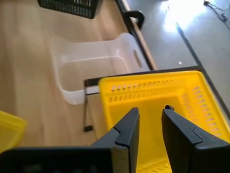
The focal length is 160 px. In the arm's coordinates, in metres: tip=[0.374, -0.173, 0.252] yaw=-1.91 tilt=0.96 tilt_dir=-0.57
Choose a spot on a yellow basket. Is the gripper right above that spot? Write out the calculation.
Yellow basket: at (172, 95)
Going straight down, the gripper lands at: (101, 160)
Gap right in the picture ≈ 0.089 m
Gap up in the picture ≈ 0.085 m
Picture right, in the arm's axes = (cos(yaw), sin(yaw)) = (cos(-1.91), sin(-1.91)) = (-0.333, -0.943)
Picture up, in the arm's axes = (-sin(yaw), cos(yaw)) = (0.943, -0.333)
Move = gap right · picture right + gap up · picture up = 0.089 · (-0.333, -0.943) + 0.085 · (0.943, -0.333) = (0.051, -0.112) m
New position = tip + move = (0.374, -0.173) + (0.051, -0.112) = (0.425, -0.285) m
Length of the move = √(0.051² + (-0.112)²) = 0.123 m
Lined up (within 0.02 m)? 0.123 ≥ 0.02, so no
